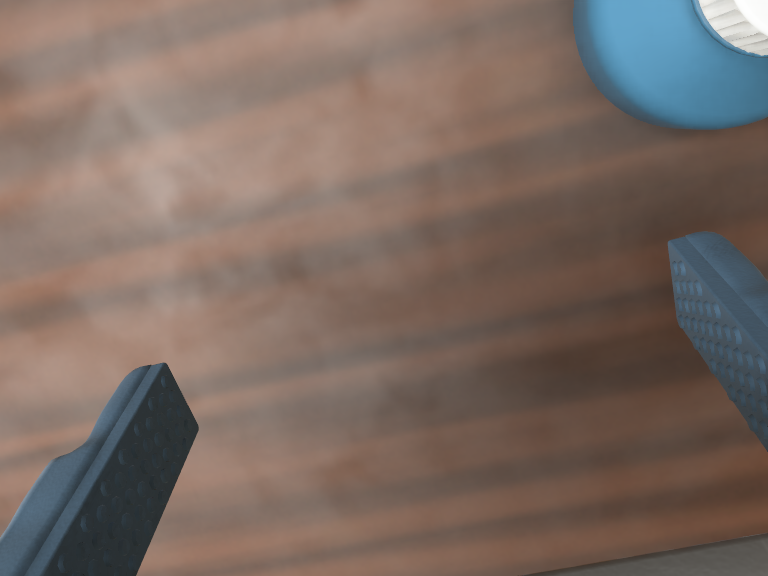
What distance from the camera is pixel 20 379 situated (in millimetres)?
219

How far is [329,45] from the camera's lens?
186mm

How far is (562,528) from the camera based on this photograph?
213mm

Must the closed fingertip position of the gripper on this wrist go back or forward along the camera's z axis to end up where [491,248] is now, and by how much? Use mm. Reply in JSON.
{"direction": "forward", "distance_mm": 41}

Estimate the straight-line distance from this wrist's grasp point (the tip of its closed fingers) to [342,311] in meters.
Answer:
0.053

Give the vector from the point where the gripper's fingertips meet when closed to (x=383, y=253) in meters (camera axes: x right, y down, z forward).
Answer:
(-0.007, -0.022, 0.044)

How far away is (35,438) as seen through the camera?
223 millimetres

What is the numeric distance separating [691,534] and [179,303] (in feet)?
0.552

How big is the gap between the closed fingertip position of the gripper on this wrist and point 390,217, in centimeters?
5.2

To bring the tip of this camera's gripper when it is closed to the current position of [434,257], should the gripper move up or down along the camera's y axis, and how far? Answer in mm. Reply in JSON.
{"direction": "up", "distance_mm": 20}

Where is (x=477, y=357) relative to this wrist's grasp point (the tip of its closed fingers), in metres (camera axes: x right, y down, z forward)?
(0.021, 0.008, 0.048)

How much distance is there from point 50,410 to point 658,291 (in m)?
0.188

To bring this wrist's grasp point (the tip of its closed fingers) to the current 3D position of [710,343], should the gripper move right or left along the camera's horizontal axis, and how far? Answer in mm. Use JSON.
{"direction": "right", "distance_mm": 53}

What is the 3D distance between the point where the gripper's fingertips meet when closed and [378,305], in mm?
49

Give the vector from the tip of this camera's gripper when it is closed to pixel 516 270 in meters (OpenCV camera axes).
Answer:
(0.031, -0.017, 0.041)

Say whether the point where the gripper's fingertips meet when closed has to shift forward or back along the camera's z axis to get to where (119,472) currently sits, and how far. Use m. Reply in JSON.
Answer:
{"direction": "back", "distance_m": 0.023}

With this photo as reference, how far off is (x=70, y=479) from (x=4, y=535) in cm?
1.3

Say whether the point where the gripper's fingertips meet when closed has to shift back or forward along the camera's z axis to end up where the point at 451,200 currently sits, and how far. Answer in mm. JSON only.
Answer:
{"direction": "forward", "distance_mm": 38}

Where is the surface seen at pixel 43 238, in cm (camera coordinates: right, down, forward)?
(-10.1, -1.5, 20.7)

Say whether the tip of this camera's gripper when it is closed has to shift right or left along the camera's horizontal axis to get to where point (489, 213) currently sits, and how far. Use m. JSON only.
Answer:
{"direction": "right", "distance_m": 0.023}
